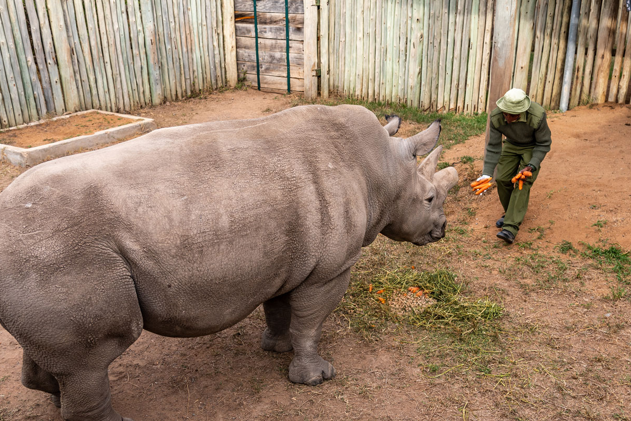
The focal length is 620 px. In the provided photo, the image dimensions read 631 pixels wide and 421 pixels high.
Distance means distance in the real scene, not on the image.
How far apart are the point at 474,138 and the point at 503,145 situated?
2.52m

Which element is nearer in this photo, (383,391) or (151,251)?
(151,251)

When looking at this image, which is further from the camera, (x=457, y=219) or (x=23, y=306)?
(x=457, y=219)

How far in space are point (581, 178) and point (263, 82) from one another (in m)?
7.95

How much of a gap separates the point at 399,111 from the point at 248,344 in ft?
23.8

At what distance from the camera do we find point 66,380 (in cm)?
367

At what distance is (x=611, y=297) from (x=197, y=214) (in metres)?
4.24

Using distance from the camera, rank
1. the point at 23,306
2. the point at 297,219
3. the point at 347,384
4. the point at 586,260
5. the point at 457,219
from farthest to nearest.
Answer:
the point at 457,219 > the point at 586,260 > the point at 347,384 > the point at 297,219 > the point at 23,306

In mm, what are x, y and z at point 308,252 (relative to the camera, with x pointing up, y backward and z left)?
(-281, -4155, 45)

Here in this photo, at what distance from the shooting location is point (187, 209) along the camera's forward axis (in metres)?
3.67

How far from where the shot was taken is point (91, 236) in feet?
11.3

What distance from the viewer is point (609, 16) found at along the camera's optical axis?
9.92 metres

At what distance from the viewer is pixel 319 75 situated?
12933mm

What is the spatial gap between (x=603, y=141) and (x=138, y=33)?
8640 mm

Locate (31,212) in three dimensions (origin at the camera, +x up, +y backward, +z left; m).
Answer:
(-0.01, -3.42, 1.55)

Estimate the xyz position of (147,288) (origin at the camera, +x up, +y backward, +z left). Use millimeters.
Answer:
(-455, -3634, 983)

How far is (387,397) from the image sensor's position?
4.65m

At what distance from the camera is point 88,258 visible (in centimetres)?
342

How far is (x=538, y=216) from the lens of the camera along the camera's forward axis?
7.46 meters

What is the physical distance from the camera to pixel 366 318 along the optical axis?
18.8 ft

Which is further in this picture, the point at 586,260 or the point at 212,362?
the point at 586,260

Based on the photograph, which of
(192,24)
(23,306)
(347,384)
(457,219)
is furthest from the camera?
(192,24)

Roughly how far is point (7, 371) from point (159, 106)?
8602 millimetres
